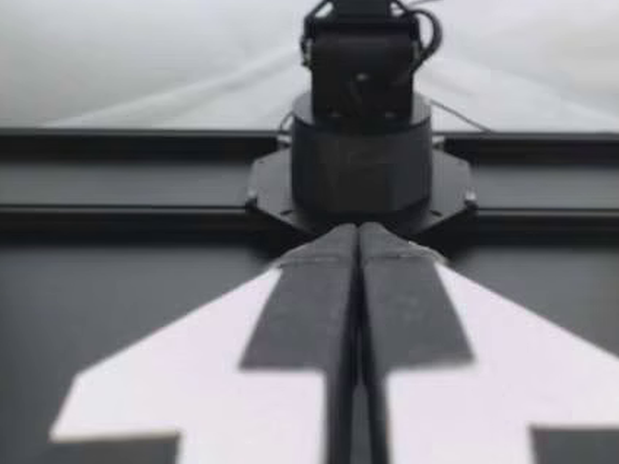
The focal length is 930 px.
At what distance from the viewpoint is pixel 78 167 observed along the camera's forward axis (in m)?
0.917

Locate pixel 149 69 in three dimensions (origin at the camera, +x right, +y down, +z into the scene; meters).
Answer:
(-0.184, -0.188, 1.081)

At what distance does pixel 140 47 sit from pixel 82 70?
0.233 ft

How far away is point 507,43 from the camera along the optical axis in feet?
3.430

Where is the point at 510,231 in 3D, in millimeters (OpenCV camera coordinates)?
(169, -1, 779)

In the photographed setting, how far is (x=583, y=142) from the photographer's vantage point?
2.979ft

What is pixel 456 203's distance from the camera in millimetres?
770

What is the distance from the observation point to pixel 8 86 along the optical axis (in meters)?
1.065

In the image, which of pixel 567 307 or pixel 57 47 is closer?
pixel 567 307

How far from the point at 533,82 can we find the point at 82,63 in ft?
1.682

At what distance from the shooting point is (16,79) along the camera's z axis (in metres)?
1.063

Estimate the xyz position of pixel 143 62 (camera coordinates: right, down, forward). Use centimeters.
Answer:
(-18.9, -19.5, 107.7)

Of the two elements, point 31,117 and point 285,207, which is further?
point 31,117

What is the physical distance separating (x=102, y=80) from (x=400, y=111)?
460 mm

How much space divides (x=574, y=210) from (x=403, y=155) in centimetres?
16.0

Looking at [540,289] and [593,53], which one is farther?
[593,53]

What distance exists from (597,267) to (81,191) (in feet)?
1.525

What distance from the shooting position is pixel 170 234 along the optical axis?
795mm

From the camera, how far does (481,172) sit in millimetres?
883

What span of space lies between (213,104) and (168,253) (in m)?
0.351

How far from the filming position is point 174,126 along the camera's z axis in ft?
3.480
